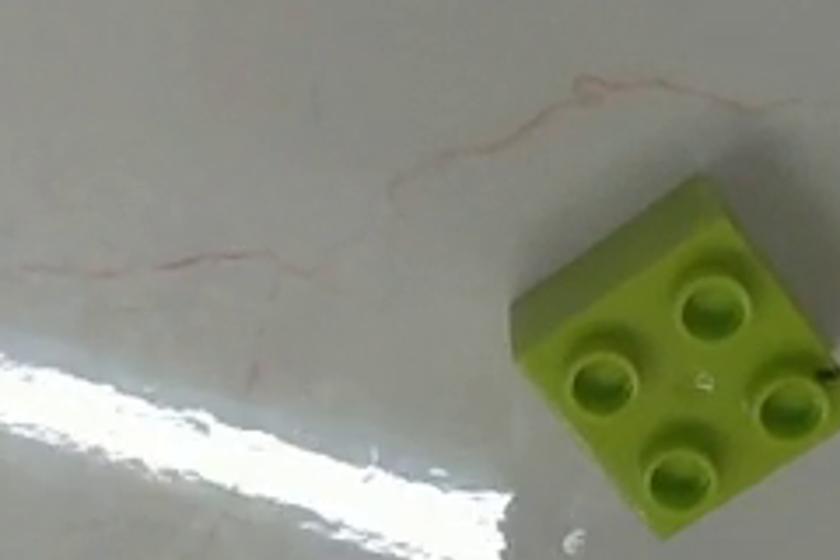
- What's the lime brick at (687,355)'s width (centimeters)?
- 3.2cm.
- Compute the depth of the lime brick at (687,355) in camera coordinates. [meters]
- 0.170m.
